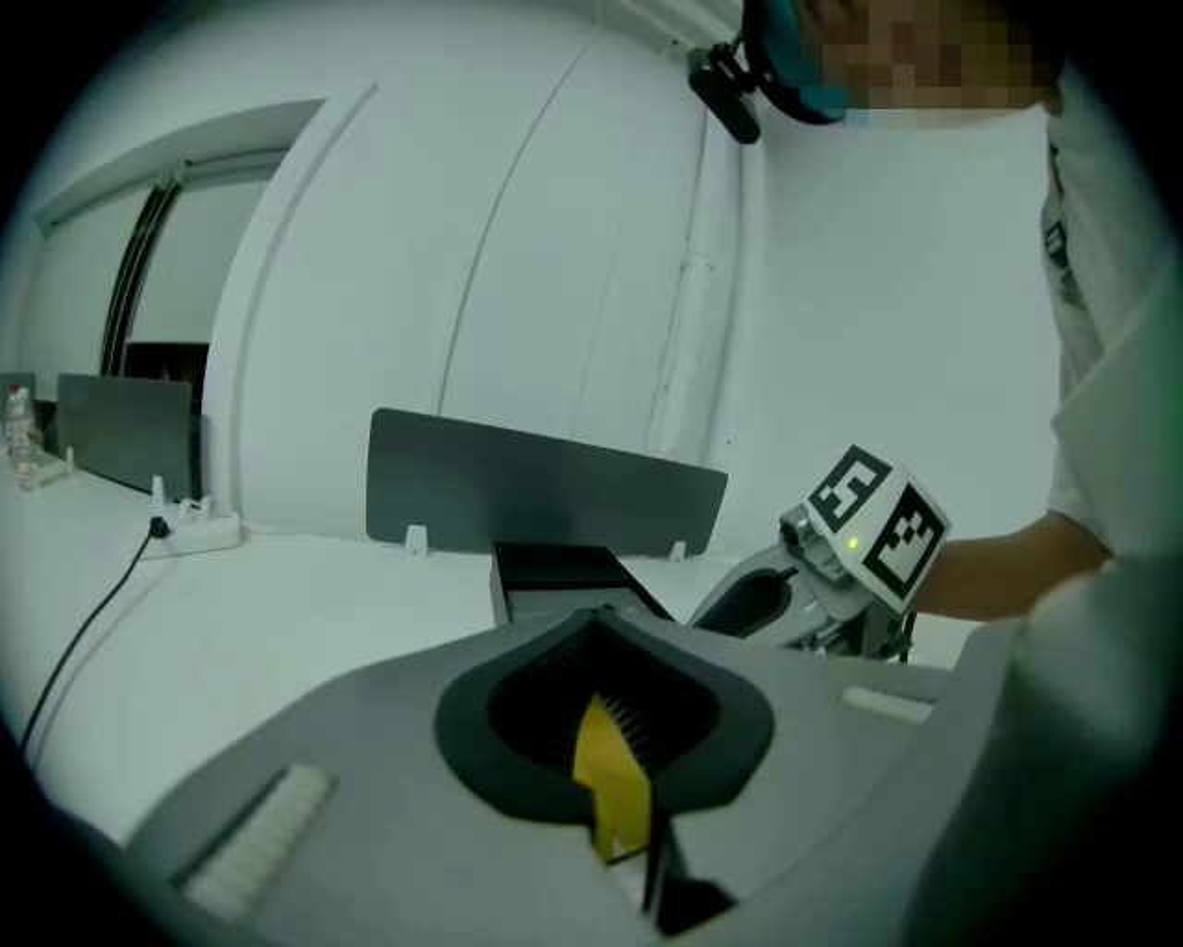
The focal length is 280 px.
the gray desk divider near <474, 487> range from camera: 47 cm
